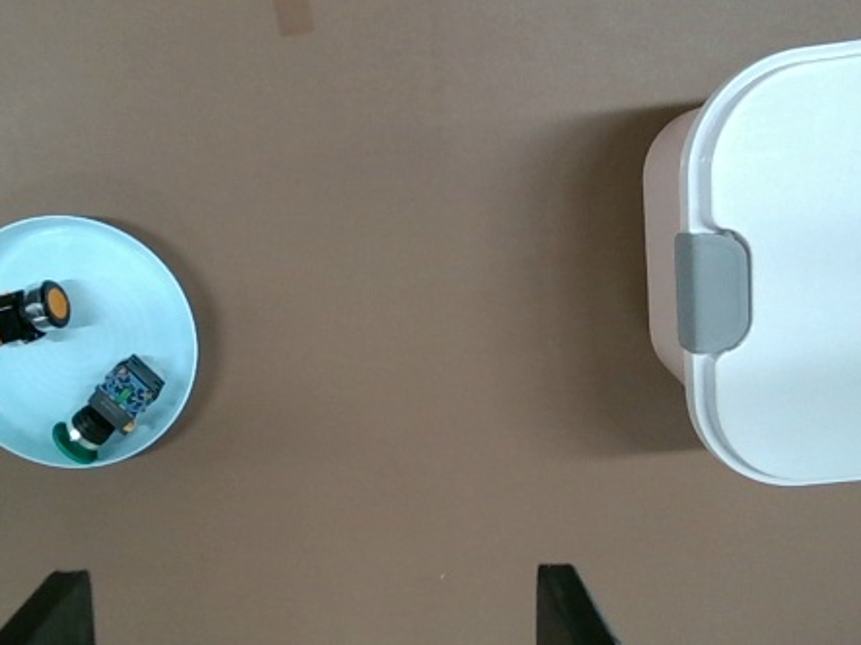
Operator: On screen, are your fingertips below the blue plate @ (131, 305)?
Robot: Yes.
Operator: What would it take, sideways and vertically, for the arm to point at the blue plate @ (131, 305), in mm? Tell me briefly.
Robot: Just 162 millimeters left and 21 millimeters up.
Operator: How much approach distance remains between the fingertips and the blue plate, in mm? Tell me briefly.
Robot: Approx. 384 millimeters.
